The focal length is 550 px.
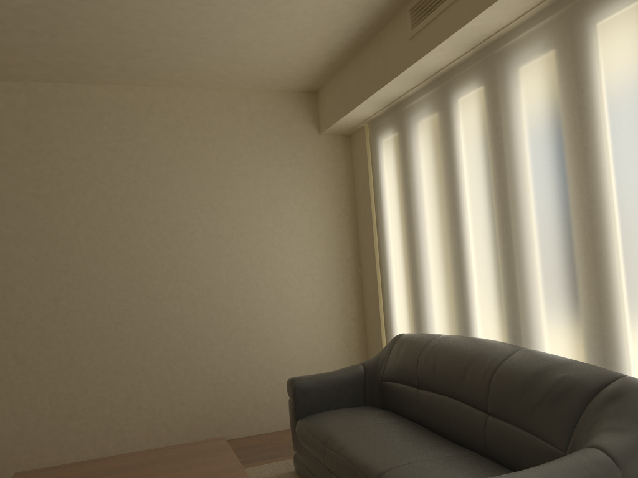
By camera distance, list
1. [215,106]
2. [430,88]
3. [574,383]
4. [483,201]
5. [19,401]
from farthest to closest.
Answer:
[215,106] → [19,401] → [430,88] → [483,201] → [574,383]

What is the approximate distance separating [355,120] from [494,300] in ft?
6.89

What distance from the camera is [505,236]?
10.3 feet

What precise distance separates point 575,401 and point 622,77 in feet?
4.52

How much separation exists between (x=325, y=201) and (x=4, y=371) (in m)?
2.91

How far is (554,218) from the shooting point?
2.77 metres

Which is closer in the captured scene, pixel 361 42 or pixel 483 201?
pixel 483 201

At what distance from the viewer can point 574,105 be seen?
8.55 ft

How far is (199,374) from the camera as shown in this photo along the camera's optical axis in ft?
15.0

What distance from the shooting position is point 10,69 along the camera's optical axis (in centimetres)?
405

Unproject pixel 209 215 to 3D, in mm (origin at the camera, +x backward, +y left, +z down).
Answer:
(-4708, 937, -204)

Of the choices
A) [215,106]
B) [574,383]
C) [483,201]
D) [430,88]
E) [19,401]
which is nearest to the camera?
[574,383]

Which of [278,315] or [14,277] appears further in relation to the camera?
[278,315]

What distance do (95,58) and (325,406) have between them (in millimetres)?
2946

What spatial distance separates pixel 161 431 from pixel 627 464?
3551mm

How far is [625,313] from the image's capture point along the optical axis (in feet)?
7.87

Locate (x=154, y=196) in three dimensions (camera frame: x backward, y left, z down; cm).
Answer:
(-457, 136, -35)

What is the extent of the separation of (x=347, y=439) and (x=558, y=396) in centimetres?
116

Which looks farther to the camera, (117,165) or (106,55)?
(117,165)

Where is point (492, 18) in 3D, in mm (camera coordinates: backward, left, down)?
(-2846, -894, -1138)

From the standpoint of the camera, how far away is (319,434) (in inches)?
126

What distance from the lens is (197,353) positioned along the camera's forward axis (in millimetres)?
4596

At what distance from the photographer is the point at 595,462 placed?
189cm
